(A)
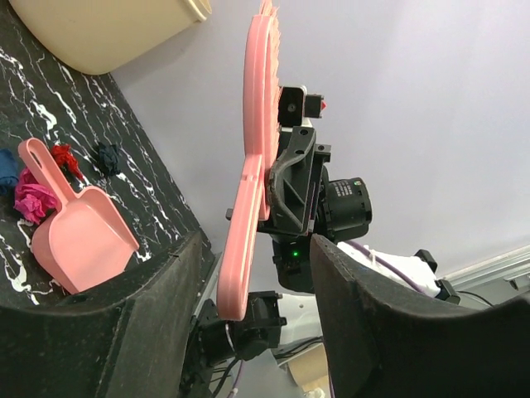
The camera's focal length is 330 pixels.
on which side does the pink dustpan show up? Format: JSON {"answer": "left"}
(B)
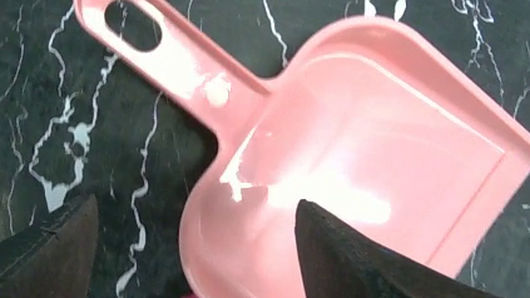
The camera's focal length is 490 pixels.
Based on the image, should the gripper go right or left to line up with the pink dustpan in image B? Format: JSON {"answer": "right"}
